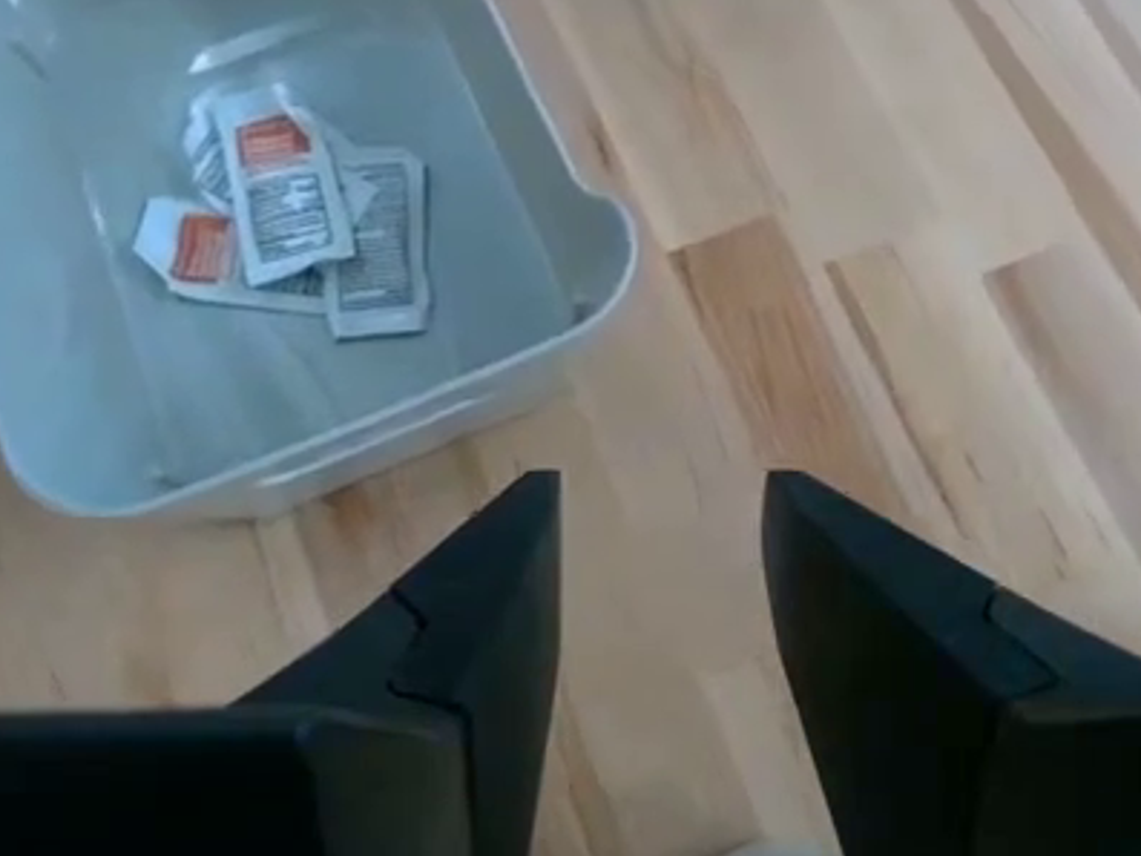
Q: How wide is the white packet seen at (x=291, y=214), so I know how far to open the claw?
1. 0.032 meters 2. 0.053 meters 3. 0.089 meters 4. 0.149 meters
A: 1
